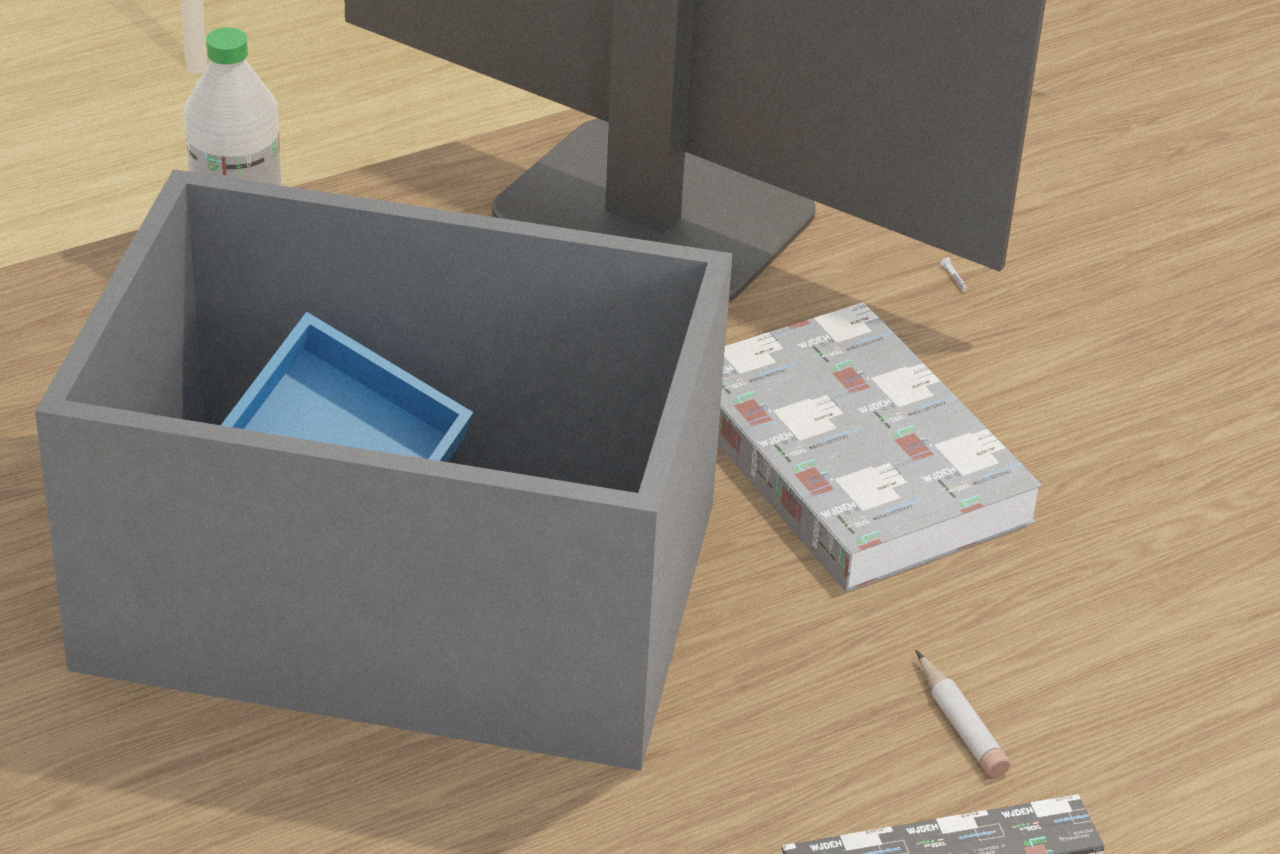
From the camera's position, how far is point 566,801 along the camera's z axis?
1.77 metres

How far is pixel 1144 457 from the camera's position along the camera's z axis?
2045mm

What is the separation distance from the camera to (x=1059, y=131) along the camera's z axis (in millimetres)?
2363

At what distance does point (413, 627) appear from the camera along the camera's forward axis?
1748 mm

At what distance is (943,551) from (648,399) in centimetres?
23.2

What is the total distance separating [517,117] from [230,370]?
5.913 ft

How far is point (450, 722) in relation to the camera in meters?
1.80

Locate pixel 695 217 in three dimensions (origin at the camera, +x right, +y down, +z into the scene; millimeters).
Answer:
(44, -165, 2231)

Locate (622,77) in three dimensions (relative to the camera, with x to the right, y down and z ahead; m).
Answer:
(-0.013, -0.265, 2.146)

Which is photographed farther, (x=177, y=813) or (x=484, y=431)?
(x=484, y=431)

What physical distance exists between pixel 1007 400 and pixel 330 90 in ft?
6.11

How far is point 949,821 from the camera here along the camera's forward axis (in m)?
1.72

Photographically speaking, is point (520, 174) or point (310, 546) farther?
point (520, 174)

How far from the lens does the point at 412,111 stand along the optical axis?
373.6cm

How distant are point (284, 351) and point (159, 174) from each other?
5.902 feet

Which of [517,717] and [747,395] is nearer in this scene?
[517,717]

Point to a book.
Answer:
[865, 448]

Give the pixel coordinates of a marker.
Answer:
[965,720]

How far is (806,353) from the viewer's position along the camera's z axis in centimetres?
206.4
